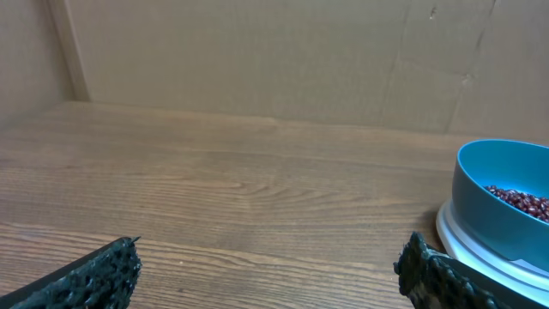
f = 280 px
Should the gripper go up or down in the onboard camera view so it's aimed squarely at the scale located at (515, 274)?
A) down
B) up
A)
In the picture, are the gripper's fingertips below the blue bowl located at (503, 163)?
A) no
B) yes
B)
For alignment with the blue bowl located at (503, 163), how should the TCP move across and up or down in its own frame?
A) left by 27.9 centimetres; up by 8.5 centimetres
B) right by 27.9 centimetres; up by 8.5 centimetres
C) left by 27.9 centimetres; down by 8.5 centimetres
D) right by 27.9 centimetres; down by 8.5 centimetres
D)
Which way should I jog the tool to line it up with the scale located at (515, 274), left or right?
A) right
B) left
A)
